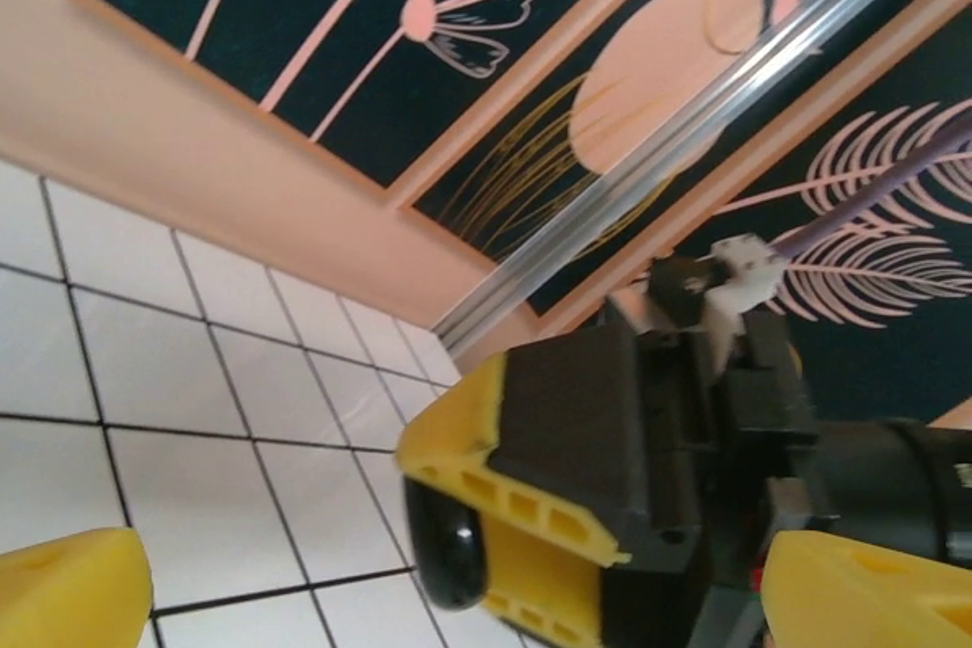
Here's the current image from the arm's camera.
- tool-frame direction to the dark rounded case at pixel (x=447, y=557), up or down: Down.
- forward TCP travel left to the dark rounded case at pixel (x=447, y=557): 6 cm.
